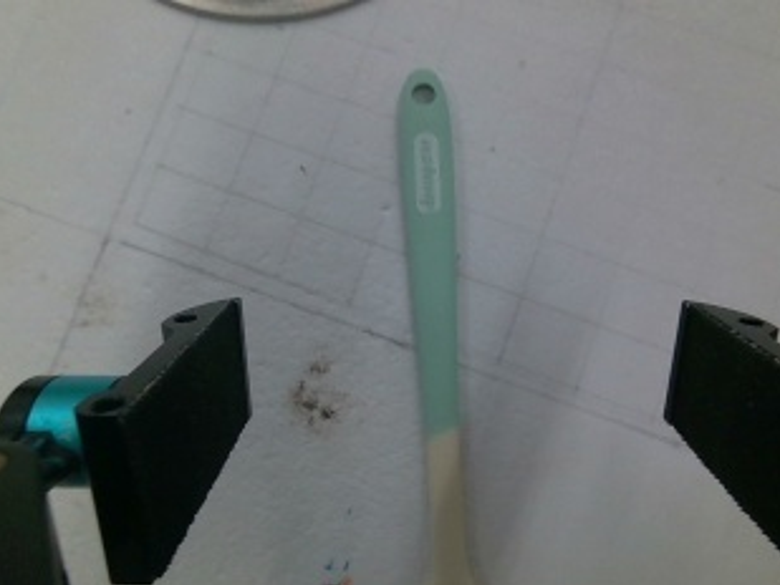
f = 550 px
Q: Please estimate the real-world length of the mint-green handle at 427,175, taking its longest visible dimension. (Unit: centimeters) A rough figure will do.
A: 11
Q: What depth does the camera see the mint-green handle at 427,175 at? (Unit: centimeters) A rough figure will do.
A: 17
